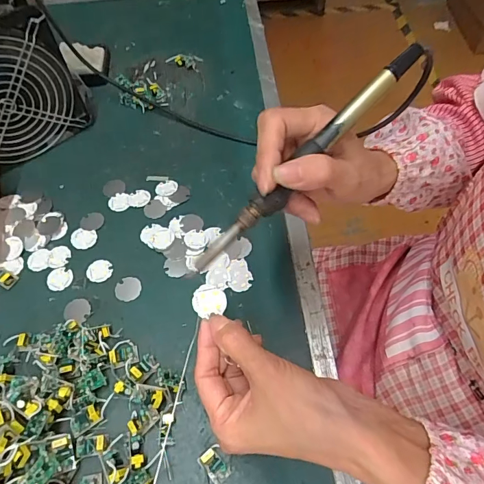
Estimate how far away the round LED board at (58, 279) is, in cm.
38.6
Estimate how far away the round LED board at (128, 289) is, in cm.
38.0
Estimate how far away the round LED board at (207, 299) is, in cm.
28.4
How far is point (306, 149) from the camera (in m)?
0.246
